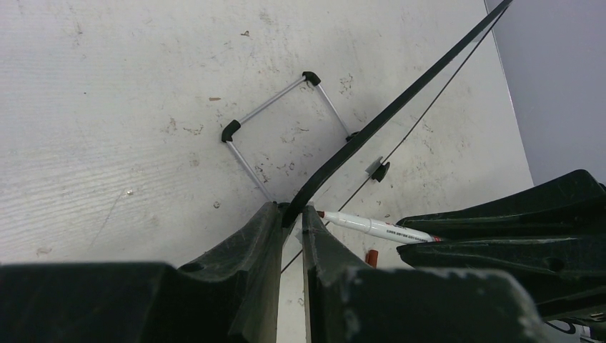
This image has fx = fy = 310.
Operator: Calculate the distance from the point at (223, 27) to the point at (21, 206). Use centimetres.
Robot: 24.8
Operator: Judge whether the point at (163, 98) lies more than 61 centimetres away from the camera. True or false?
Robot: false
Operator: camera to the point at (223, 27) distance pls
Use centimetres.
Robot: 33.7
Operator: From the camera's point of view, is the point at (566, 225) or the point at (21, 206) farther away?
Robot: point at (21, 206)
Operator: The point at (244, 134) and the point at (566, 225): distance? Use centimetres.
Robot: 27.8
